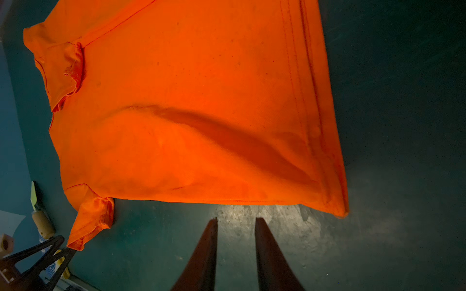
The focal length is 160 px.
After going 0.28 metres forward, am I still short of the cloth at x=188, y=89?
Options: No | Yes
No
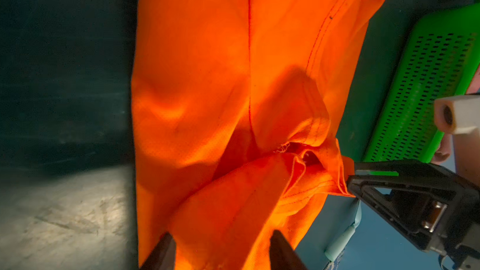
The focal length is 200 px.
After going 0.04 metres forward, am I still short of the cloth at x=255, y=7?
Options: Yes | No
Yes
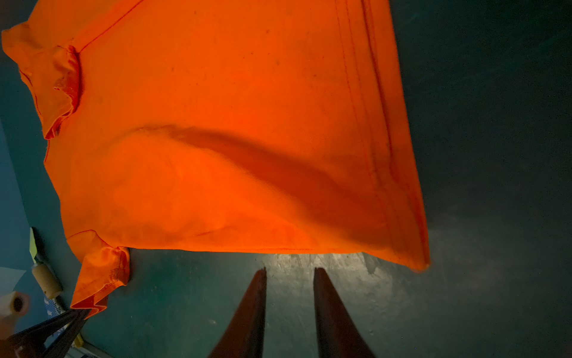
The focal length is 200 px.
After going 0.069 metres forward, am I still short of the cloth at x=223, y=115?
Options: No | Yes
Yes
